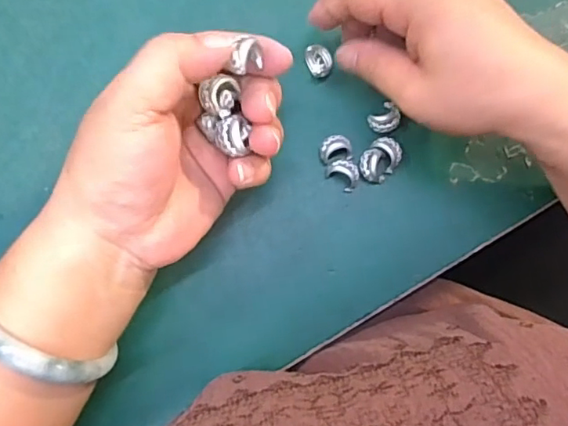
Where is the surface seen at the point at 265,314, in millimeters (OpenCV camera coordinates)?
(-9, 54, 289)

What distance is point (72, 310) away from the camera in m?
0.220

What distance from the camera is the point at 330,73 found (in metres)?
0.300

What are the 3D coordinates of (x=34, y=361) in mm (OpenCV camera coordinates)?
(-95, 57, 213)

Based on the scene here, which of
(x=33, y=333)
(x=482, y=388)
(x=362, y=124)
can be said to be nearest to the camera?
(x=482, y=388)

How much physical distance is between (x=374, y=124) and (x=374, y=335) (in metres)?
0.114

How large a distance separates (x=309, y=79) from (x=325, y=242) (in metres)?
0.093

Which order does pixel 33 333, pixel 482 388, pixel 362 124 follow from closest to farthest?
pixel 482 388
pixel 33 333
pixel 362 124

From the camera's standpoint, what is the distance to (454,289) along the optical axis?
15.06 inches

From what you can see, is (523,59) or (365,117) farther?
(365,117)

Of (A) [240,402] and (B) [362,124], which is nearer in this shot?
(A) [240,402]

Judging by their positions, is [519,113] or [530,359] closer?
[530,359]

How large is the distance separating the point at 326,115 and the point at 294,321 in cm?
11.6

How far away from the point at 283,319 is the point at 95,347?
9.8 centimetres

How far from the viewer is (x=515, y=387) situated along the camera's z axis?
18.8cm

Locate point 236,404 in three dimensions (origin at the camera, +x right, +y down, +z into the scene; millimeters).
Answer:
(-19, 79, 224)

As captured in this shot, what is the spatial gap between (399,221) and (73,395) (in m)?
0.181

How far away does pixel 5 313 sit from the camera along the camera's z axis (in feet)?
0.703

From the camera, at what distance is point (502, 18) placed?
0.228m

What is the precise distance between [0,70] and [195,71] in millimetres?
153

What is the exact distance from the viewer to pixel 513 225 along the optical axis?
0.979ft

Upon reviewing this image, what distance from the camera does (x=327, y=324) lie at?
288 mm

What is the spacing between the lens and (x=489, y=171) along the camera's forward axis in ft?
0.985
